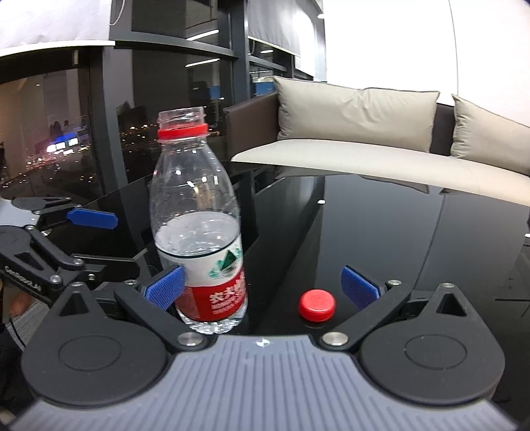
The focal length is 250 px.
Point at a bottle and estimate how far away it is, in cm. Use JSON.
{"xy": [194, 208], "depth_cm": 13.6}
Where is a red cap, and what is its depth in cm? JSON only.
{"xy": [317, 304], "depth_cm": 20.0}
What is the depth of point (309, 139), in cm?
127.0
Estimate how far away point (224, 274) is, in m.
0.159
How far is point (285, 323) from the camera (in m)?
0.200
